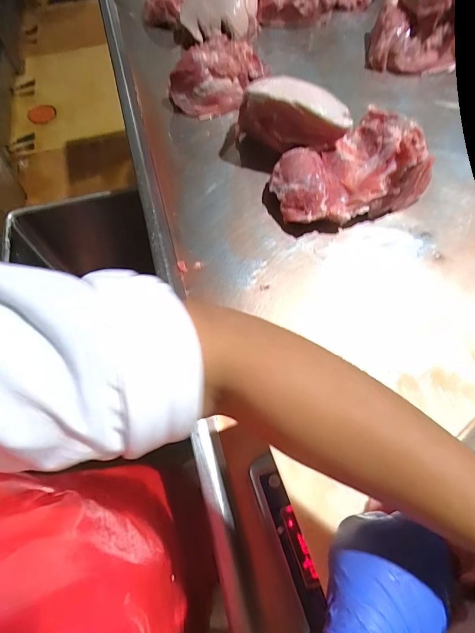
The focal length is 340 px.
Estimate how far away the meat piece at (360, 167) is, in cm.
68.5
